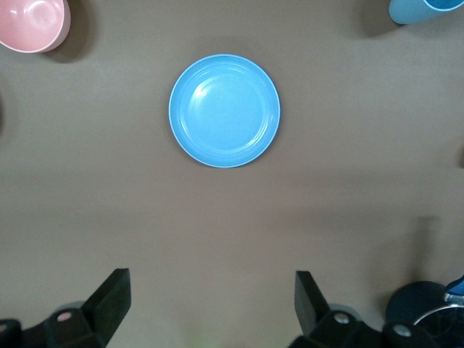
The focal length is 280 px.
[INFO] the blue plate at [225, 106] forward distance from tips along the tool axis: 36.8 cm.
